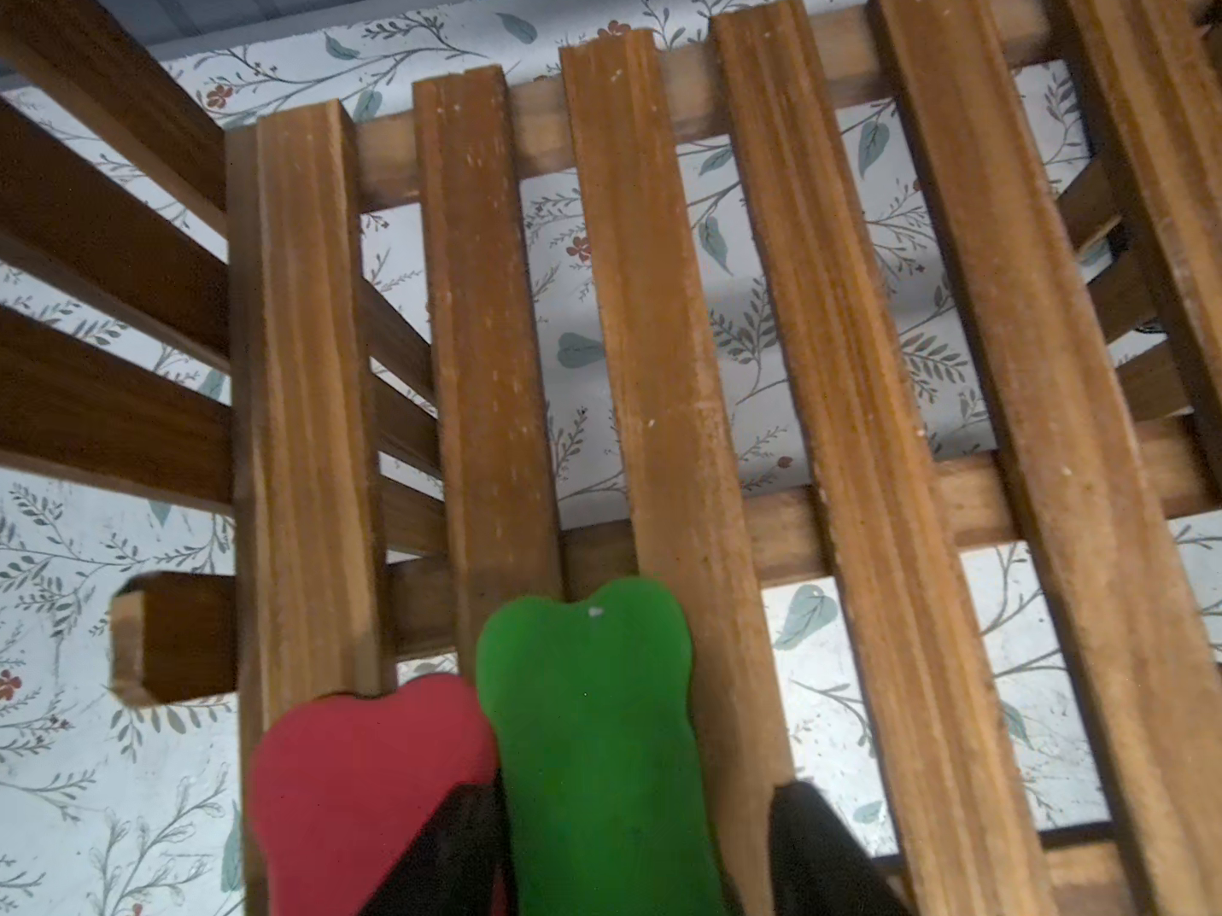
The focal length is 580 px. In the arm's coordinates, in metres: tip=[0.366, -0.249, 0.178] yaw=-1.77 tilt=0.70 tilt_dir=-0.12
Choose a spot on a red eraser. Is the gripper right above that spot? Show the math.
Red eraser: at (356, 773)
Where the gripper would land: (625, 811)
Offset right in the picture: about -0.045 m
Offset up in the picture: about 0.006 m
Picture right, in the arm's axes = (cos(yaw), sin(yaw)) = (cos(-1.77), sin(-1.77)) = (-0.198, -0.980)
Picture up, in the arm's axes = (-sin(yaw), cos(yaw)) = (0.980, -0.198)
Move = offset right * picture right + offset up * picture up = -0.045 * (-0.198, -0.980) + 0.006 * (0.980, -0.198) = (0.015, 0.043) m
Goal = tip + move = (0.366, -0.249) + (0.015, 0.043) = (0.381, -0.206) m
Length of the move = sqrt(0.015^2 + 0.043^2) = 0.046 m
Lined up (within 0.02 m)? 0.046 >= 0.02, so no
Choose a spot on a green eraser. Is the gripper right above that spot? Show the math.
Green eraser: at (587, 728)
Where the gripper would land: (625, 811)
Offset right in the picture: about -0.007 m
Offset up in the picture: about 0.013 m
Picture right, in the arm's axes = (cos(yaw), sin(yaw)) = (cos(-1.77), sin(-1.77)) = (-0.198, -0.980)
Picture up, in the arm's axes = (-sin(yaw), cos(yaw)) = (0.980, -0.198)
Move = offset right * picture right + offset up * picture up = -0.007 * (-0.198, -0.980) + 0.013 * (0.980, -0.198) = (0.014, 0.004) m
Goal = tip + move = (0.366, -0.249) + (0.014, 0.004) = (0.380, -0.245) m
Length of the move = sqrt(0.014^2 + 0.004^2) = 0.015 m
Lined up (within 0.02 m)? 0.015 < 0.02, so yes
